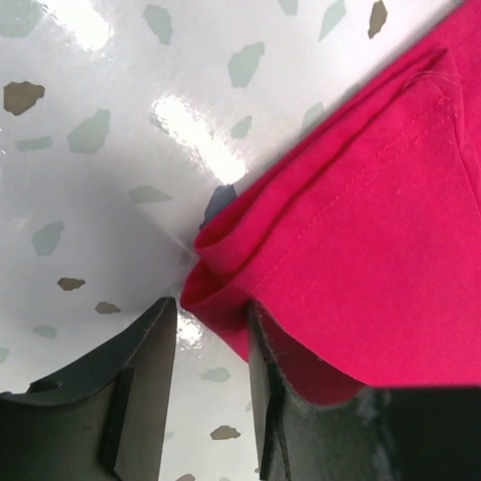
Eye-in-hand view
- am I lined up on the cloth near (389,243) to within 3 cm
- no
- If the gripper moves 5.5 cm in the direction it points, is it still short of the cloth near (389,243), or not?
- no
